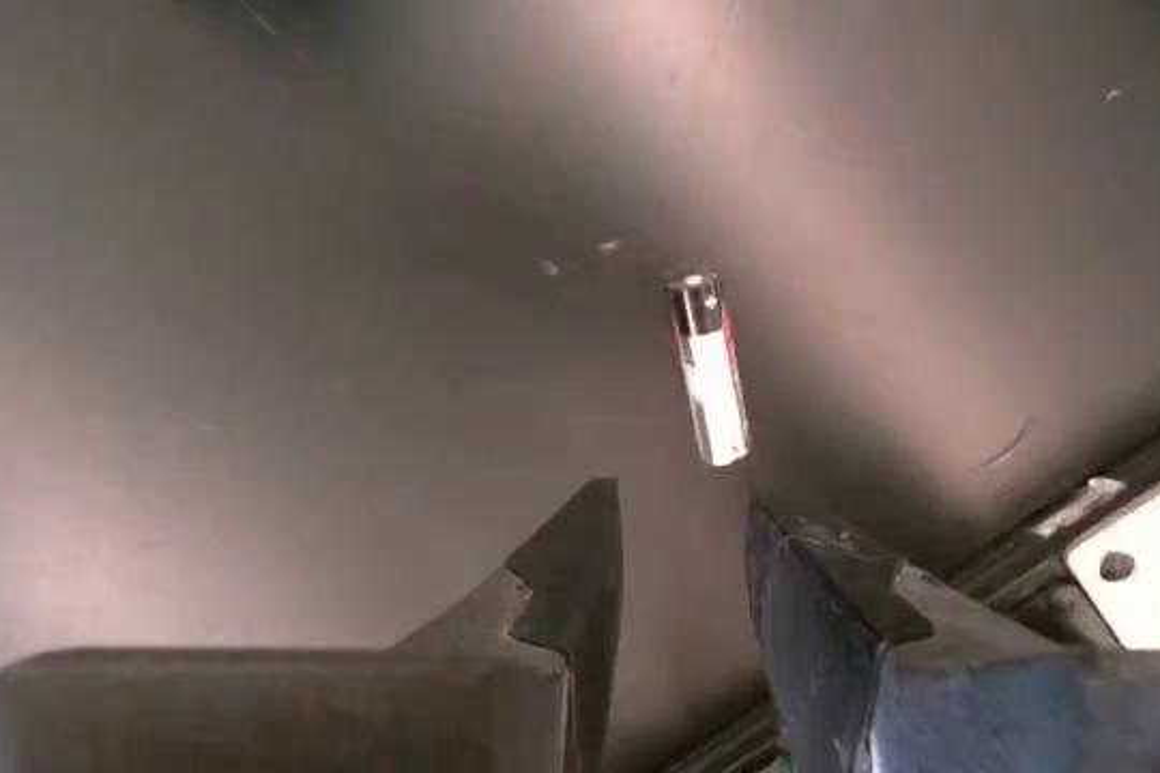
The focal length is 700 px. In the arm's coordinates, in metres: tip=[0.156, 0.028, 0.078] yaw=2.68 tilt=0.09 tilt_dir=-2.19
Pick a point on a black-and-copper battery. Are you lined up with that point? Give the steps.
Black-and-copper battery: pixel (694, 290)
Where the gripper would land: (642, 374)
Offset right in the picture ≈ 0.014 m
Offset up in the picture ≈ 0.023 m
Picture right, in the arm's axes = (cos(yaw), sin(yaw)) = (cos(2.68), sin(2.68)) = (-0.895, 0.445)
Picture up, in the arm's axes = (-sin(yaw), cos(yaw)) = (-0.445, -0.895)
Move = offset right · picture right + offset up · picture up = 0.014 · (-0.895, 0.445) + 0.023 · (-0.445, -0.895) = (-0.023, -0.014) m
Target = tip + move = (0.156, 0.028) + (-0.023, -0.014) = (0.133, 0.014) m
Length of the move = √((-0.023)² + (-0.014)²) = 0.027 m
Lined up (within 0.02 m)? 0.027 ≥ 0.02, so no
